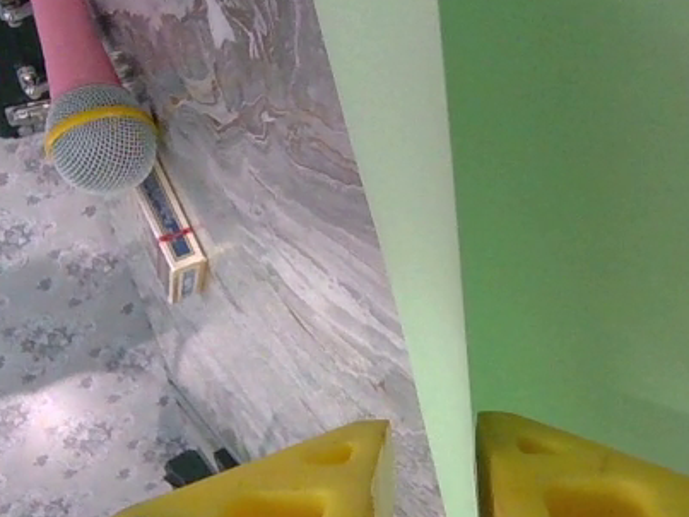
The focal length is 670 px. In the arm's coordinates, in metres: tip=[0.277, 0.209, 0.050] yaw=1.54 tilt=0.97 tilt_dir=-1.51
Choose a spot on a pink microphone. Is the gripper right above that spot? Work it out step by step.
Pink microphone: pixel (101, 137)
Where the gripper would land: (587, 356)
Offset right in the picture ≈ -0.273 m
Offset up in the picture ≈ -0.053 m (measured parallel to the ground, though from here the point appears above the landing spot)
Picture right, in the arm's axes = (cos(yaw), sin(yaw)) = (cos(1.54), sin(1.54)) = (0.031, 1.000)
Picture up, in the arm's axes = (-sin(yaw), cos(yaw)) = (-1.000, 0.031)
Move = offset right · picture right + offset up · picture up = -0.273 · (0.031, 1.000) + (-0.053) · (-1.000, 0.031) = (0.045, -0.275) m
Target = tip + move = (0.277, 0.209) + (0.045, -0.275) = (0.322, -0.066) m
Length of the move = √(0.045² + (-0.275)²) = 0.279 m
Lined up (within 0.02 m)? 0.279 ≥ 0.02, so no
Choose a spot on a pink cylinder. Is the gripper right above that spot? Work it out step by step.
Pink cylinder: pixel (77, 64)
Where the gripper would land: (587, 356)
Offset right in the picture ≈ -0.314 m
Offset up in the picture ≈ -0.029 m (measured parallel to the ground, though from here the point appears above the landing spot)
Picture right, in the arm's axes = (cos(yaw), sin(yaw)) = (cos(1.54), sin(1.54)) = (0.031, 1.000)
Picture up, in the arm's axes = (-sin(yaw), cos(yaw)) = (-1.000, 0.031)
Move = offset right · picture right + offset up · picture up = -0.314 · (0.031, 1.000) + (-0.029) · (-1.000, 0.031) = (0.019, -0.315) m
Target = tip + move = (0.277, 0.209) + (0.019, -0.315) = (0.296, -0.106) m
Length of the move = √(0.019² + (-0.315)²) = 0.316 m
Lined up (within 0.02 m)? 0.316 ≥ 0.02, so no
